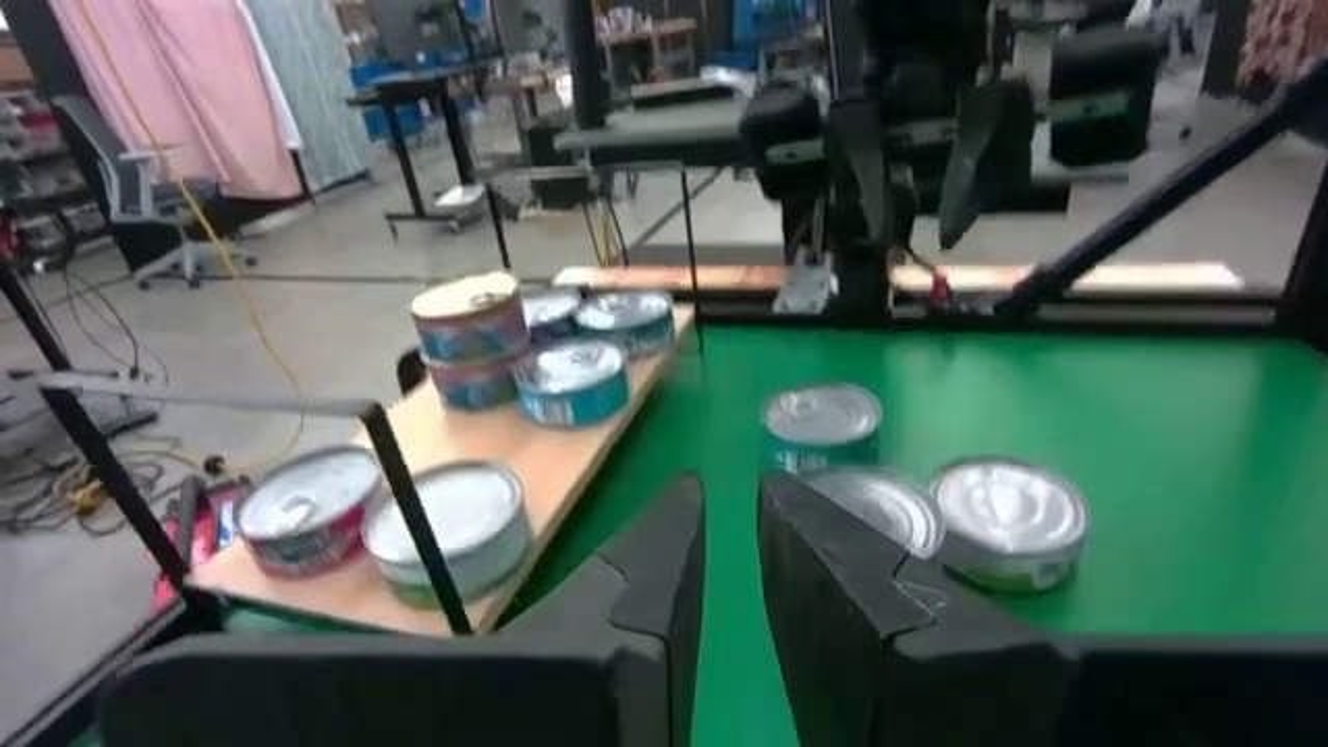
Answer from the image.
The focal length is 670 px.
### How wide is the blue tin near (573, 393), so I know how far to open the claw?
Best guess: 79 mm.

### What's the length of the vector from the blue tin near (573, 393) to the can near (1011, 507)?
About 282 mm apart.

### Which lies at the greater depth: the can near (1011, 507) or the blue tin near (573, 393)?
The blue tin is the more distant one.

